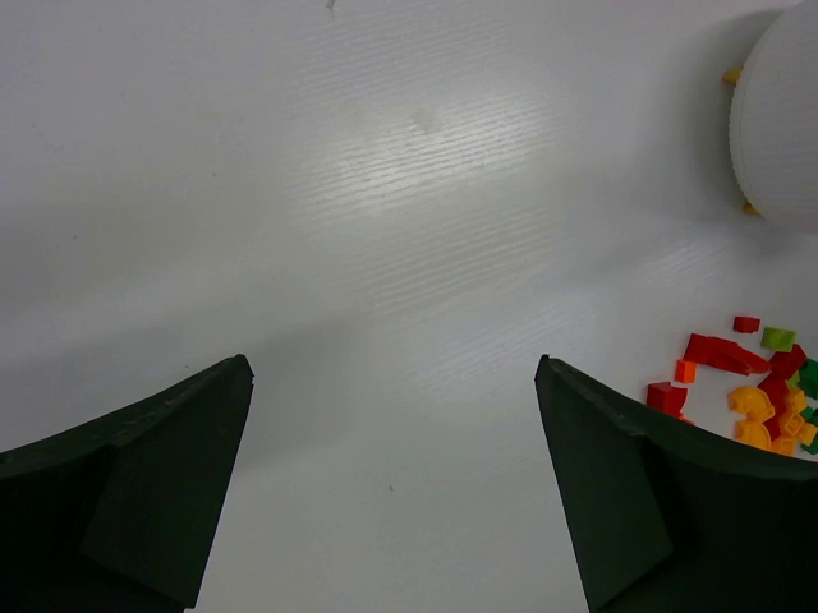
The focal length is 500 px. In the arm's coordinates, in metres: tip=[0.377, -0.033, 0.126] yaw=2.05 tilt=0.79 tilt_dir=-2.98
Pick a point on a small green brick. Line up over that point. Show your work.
Small green brick: pixel (780, 339)
Going straight down, the gripper lands at: (333, 314)
Offset right in the image: about 0.329 m
Offset up in the image: about -0.038 m
Image right, in the arm's axes = (cos(yaw), sin(yaw)) = (cos(2.05), sin(2.05)) = (-0.461, 0.887)
Image up, in the arm's axes = (-sin(yaw), cos(yaw)) = (-0.887, -0.461)
Move = offset right * image right + offset up * image up = 0.329 * (-0.461, 0.887) + (-0.038) * (-0.887, -0.461) = (-0.118, 0.309) m
New position = tip + move = (0.377, -0.033) + (-0.118, 0.309) = (0.259, 0.276) m
Distance to move = sqrt((-0.118)^2 + 0.309^2) = 0.331 m
Already lined up (within 0.02 m)? 0.331 >= 0.02, so no
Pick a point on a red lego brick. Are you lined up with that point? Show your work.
Red lego brick: pixel (743, 325)
Going straight down, the gripper lands at: (333, 314)
Offset right in the image: about 0.291 m
Offset up in the image: about -0.025 m
Image right, in the arm's axes = (cos(yaw), sin(yaw)) = (cos(2.05), sin(2.05)) = (-0.461, 0.887)
Image up, in the arm's axes = (-sin(yaw), cos(yaw)) = (-0.887, -0.461)
Move = offset right * image right + offset up * image up = 0.291 * (-0.461, 0.887) + (-0.025) * (-0.887, -0.461) = (-0.112, 0.270) m
New position = tip + move = (0.377, -0.033) + (-0.112, 0.270) = (0.265, 0.237) m
Distance to move = sqrt((-0.112)^2 + 0.270^2) = 0.292 m
Lined up (within 0.02 m)? 0.292 >= 0.02, so no
